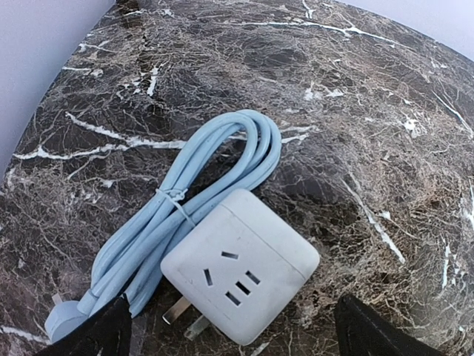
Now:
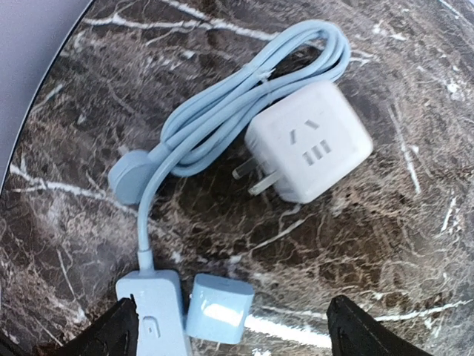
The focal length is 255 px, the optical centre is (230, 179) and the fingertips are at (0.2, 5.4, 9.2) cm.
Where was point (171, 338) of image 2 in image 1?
out of view
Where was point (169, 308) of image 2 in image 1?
out of view
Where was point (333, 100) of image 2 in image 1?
[252, 216]
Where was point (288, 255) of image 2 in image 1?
out of view
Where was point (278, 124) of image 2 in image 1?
[186, 265]
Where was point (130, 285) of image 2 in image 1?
out of view
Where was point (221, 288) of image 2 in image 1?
out of view
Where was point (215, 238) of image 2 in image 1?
out of view
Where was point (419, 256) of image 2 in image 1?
[424, 326]
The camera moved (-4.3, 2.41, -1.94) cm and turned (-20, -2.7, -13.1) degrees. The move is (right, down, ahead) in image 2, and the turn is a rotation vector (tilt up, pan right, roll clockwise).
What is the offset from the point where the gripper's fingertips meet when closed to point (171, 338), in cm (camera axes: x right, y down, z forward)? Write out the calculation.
In image 1: out of view, so can't triangulate
Depth ≈ 15.2 cm
Right of the camera ≈ -4.2 cm
Down from the camera ≈ 11.2 cm
From the fingertips = (right, down, depth) − fingertips = (-4.2, 11.2, 15.2) − (0.2, 5.4, 9.2) = (-4.4, 5.8, 6.0) cm
Would the fingertips close on that exact spot? no
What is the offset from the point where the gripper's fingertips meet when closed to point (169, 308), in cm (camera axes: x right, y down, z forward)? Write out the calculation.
In image 1: out of view, so can't triangulate
Depth ≈ 15.3 cm
Right of the camera ≈ -4.1 cm
Down from the camera ≈ 8.7 cm
From the fingertips = (right, down, depth) − fingertips = (-4.1, 8.7, 15.3) − (0.2, 5.4, 9.2) = (-4.3, 3.3, 6.1) cm
Would the fingertips close on that exact spot? no
